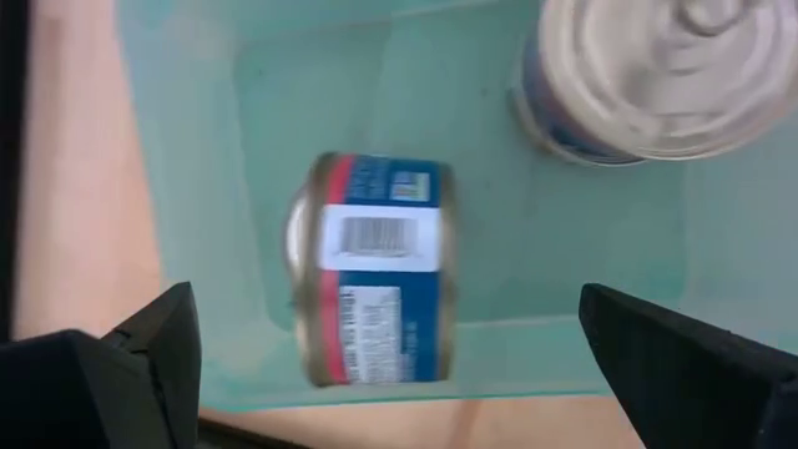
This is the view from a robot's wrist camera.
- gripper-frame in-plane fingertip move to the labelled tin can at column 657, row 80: right 0.08 metres and up 0.06 metres
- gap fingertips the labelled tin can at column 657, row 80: 0.11 metres
